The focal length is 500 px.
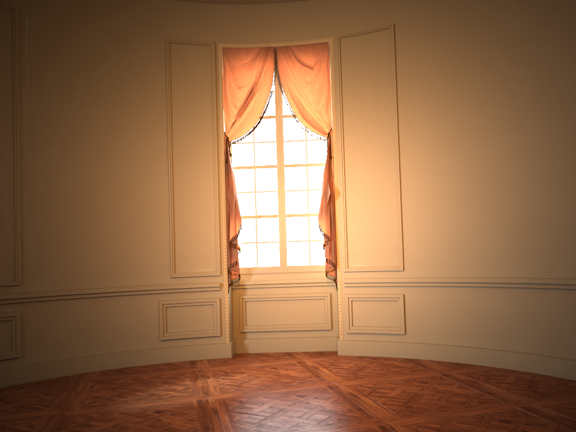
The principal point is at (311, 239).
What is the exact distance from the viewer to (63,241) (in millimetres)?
5262

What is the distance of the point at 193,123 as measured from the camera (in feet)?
19.5

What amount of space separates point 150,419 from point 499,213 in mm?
3675

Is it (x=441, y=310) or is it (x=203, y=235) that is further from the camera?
(x=203, y=235)

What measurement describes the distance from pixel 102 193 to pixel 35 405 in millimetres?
2325

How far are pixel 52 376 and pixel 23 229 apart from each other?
1517 millimetres

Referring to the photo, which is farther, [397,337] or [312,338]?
[312,338]

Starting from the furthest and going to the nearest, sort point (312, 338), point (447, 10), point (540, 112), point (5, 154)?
point (312, 338) > point (447, 10) > point (5, 154) > point (540, 112)

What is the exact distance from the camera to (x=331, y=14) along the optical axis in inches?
235

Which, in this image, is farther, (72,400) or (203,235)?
(203,235)

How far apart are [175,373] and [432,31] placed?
15.0 ft

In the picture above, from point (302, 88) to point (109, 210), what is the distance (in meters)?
2.66

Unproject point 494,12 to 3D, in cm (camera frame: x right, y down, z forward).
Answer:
(184, -227, 500)

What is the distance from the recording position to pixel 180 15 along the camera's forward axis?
5949 mm

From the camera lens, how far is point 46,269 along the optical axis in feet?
16.9

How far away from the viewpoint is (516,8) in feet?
15.9

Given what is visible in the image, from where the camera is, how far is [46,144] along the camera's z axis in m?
5.21

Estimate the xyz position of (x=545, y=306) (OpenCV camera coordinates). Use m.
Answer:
(2.17, 0.62, 4.61)

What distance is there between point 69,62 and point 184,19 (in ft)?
4.70

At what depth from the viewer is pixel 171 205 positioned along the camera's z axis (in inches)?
228

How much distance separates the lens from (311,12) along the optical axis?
19.8 feet

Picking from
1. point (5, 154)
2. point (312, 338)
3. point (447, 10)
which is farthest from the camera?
point (312, 338)

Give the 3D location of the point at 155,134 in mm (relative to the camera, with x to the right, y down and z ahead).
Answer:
(-1807, -1212, 5796)
